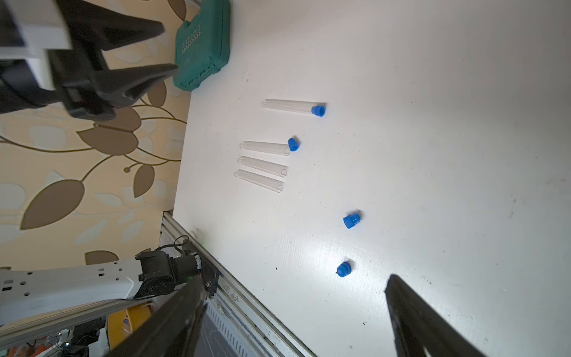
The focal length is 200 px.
If a fog effect that thickens with distance were added to this image, which of the test tube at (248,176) or the blue stopper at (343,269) would look more washed out?
the test tube
Would the test tube lead if the test tube and the blue stopper got reeled in toward the camera together?
no
Nudge the test tube a little rightward in the picture: are the blue stopper and the test tube then closer together or further apart?
closer together
If the gripper were lined up over the blue stopper but meant to reach the test tube, which way should it shift in the image, right or left?
left
